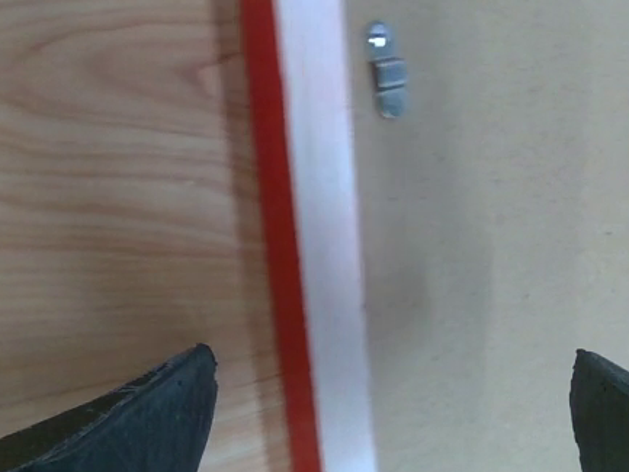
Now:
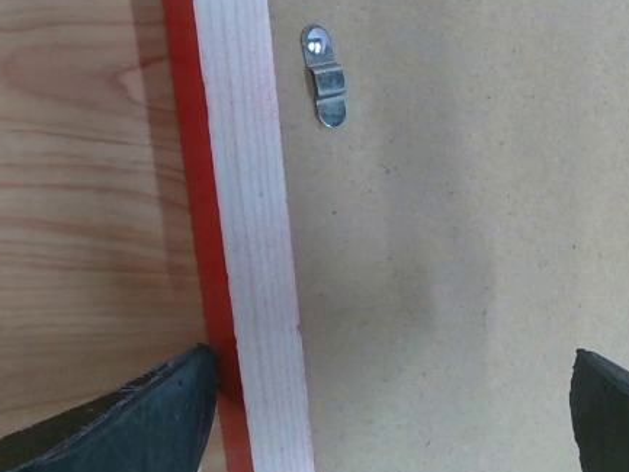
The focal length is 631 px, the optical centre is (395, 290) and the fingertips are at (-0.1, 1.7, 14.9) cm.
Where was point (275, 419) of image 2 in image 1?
[340, 394]
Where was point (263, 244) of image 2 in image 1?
[332, 228]
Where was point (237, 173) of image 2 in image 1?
[311, 161]
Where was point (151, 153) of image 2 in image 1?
[223, 144]
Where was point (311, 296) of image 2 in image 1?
[373, 277]
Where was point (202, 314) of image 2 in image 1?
[268, 296]
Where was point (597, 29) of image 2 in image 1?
out of view
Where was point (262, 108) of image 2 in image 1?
[333, 99]
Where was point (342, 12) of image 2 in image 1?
[403, 9]
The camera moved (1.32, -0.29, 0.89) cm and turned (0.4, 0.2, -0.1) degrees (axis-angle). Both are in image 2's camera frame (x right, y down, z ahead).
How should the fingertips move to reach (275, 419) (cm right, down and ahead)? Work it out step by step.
Match in image 1: (340, 394)
Lens distortion: small
With the camera's turn undone = (340, 394) rotated by (-0.4, -0.2, 0.1) degrees = (338, 398)
Shift in x = 338 - 275 = 63 px
Pixels from centre = 338 - 395 = -57 px
Depth = (focal length * move right - pixels from centre * move ahead) / shift = (631 * 1.32 - (-57) * 0.89) / 63 = (832.92 - (-50.73)) / 63 = 883.65 / 63 = 14.0 cm
Right of the camera = (x - centre x) * depth / focal length = (275 - 395) * 14.0 / 631 = -2.7 cm
Down from the camera = (y - centre y) * depth / focal length = (419 - 290) * 14.0 / 631 = 2.9 cm
From the fingertips = (right, down, depth) - fingertips = (-2.7, 2.9, 14.0) - (-0.1, 1.7, 14.9) = (-2.6, 1.2, -0.9) cm
Would closing now pinch that exact spot? maybe
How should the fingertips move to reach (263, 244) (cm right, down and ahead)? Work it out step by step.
Match in image 1: (332, 228)
Lens distortion: small
With the camera's turn undone = (332, 228) rotated by (-0.4, -0.2, 0.1) degrees = (330, 232)
Shift in x = 330 - 263 = 67 px
Pixels from centre = 330 - 395 = -65 px
Depth = (focal length * move right - pixels from centre * move ahead) / shift = (631 * 1.32 - (-65) * 0.89) / 67 = (832.92 - (-57.85)) / 67 = 890.77 / 67 = 13.3 cm
Right of the camera = (x - centre x) * depth / focal length = (263 - 395) * 13.3 / 631 = -2.8 cm
Down from the camera = (y - centre y) * depth / focal length = (244 - 290) * 13.3 / 631 = -1.0 cm
From the fingertips = (right, down, depth) - fingertips = (-2.8, -1.0, 13.3) - (-0.1, 1.7, 14.9) = (-2.7, -2.7, -1.6) cm
Would closing now pinch that exact spot? no
